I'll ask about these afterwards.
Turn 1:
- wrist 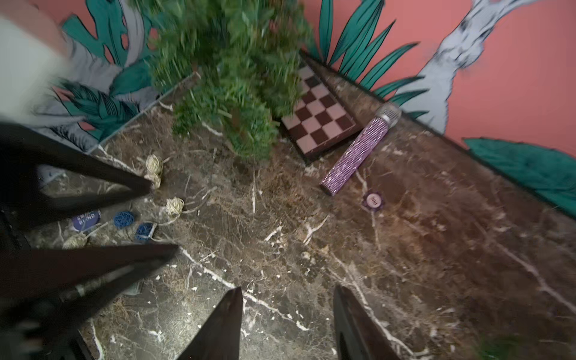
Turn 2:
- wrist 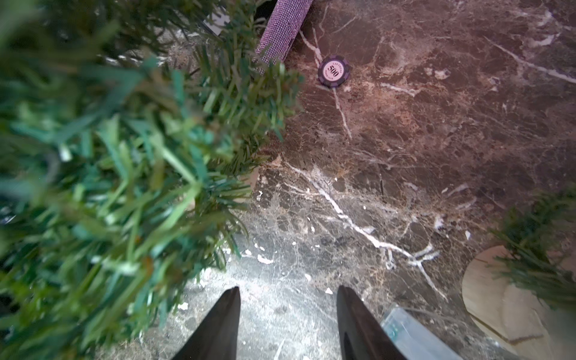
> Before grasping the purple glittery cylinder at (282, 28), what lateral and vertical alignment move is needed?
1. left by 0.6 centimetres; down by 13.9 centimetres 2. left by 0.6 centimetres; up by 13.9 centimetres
2
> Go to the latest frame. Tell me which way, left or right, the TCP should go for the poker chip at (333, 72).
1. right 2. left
1
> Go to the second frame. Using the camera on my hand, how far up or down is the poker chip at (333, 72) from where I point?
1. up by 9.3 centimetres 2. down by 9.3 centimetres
1
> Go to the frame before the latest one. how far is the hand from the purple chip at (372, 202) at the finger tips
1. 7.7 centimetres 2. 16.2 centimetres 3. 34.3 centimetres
3
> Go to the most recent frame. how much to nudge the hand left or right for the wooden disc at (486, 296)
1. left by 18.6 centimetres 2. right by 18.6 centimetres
2
